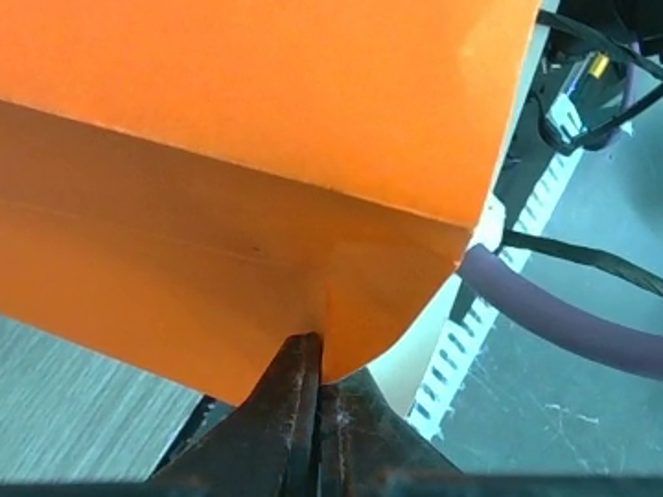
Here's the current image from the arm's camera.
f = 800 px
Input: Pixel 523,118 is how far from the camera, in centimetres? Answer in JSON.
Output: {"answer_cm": 48.4}
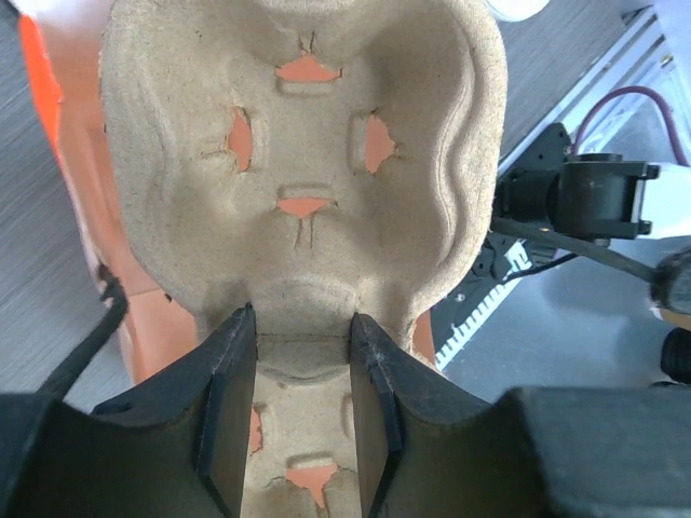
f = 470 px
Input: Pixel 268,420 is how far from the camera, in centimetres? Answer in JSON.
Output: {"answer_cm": 16.1}
